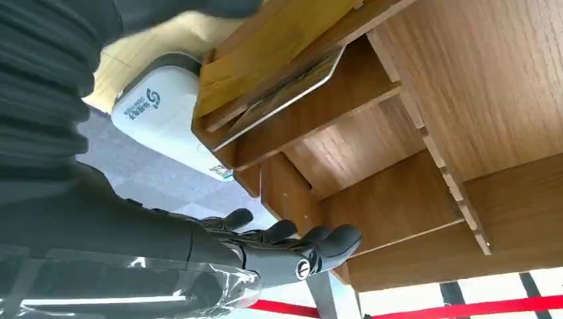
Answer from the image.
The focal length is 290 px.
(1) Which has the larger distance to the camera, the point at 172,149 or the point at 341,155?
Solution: point at 172,149
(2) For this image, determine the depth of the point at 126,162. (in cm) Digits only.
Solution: 166.4
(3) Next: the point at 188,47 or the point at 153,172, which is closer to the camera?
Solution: point at 188,47
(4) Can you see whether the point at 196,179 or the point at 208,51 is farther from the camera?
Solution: point at 196,179
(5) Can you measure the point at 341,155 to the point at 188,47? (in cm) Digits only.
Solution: 13.2
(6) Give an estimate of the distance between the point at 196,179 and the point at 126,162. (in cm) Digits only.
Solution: 42.2
